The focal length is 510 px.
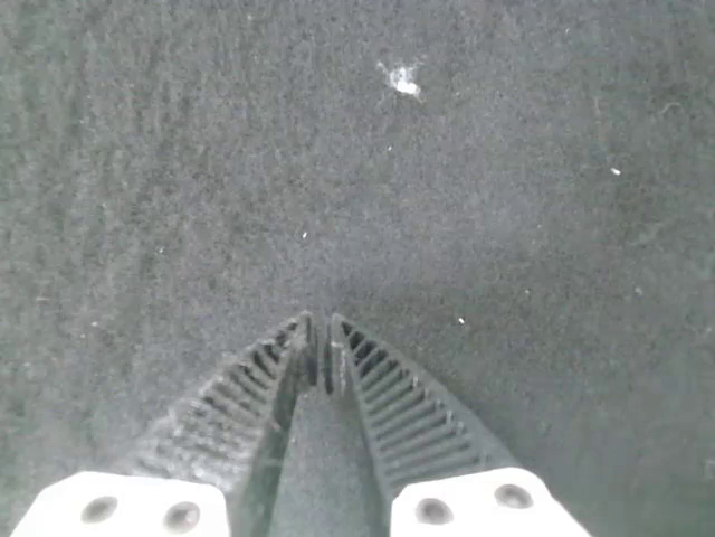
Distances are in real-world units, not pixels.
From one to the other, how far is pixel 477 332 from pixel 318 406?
4.6 cm

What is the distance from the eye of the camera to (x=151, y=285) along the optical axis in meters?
0.135

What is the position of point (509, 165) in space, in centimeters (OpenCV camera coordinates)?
(4.3, -2.6, 13.9)

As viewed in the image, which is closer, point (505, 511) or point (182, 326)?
point (505, 511)

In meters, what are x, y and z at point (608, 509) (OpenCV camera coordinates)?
(0.067, 0.065, 0.132)

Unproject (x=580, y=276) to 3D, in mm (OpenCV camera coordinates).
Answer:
(62, 4, 137)

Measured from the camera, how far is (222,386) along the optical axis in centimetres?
10.2

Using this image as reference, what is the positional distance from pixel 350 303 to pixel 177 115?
6.9cm

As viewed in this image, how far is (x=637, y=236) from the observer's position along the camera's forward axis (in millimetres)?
138

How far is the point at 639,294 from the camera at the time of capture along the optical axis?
136 mm

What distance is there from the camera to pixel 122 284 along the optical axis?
13.4cm

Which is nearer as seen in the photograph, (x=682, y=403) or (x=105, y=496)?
(x=105, y=496)

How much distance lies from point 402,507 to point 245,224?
84 millimetres

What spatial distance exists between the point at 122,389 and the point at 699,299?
0.156 metres

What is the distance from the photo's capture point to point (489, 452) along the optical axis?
8.8 cm

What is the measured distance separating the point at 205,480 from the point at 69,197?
91mm

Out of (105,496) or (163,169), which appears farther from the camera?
(163,169)

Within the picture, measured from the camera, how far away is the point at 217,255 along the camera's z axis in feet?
0.444

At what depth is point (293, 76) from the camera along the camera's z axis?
138 mm

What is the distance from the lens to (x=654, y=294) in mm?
136

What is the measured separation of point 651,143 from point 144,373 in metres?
0.150
